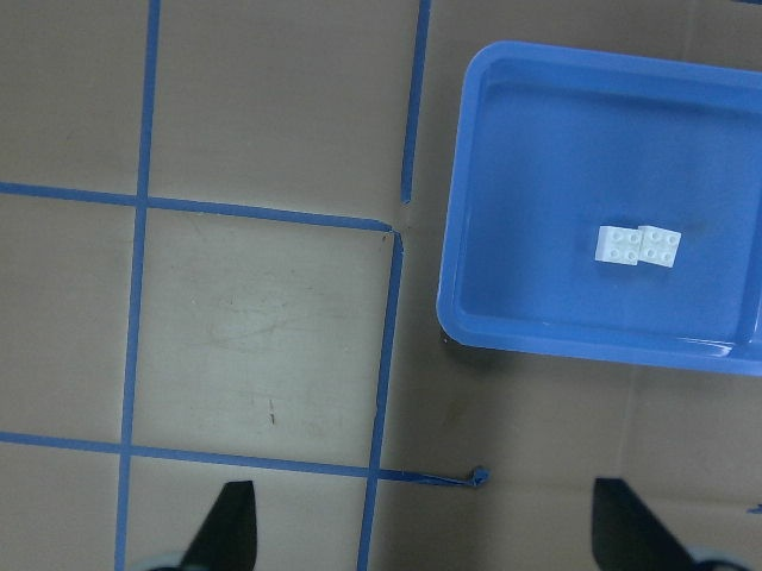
> Given the gripper's current pointing direction, how far ahead of the fingertips is the blue tray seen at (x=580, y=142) (cm)? Use a full sentence.
For the fingertips to be even with the blue tray, the arm must advance 36.2 cm.
> How far up or down in the gripper frame must the TCP shift to be aligned with the blue tray (cm)? Use a full sentence.
Relative to where the jaws point in the wrist view, the blue tray is 15.4 cm up.
> Which direction, left or right, aligns the end effector with the blue tray? Use a full sentence.
Measured against the claw, the blue tray lies right.
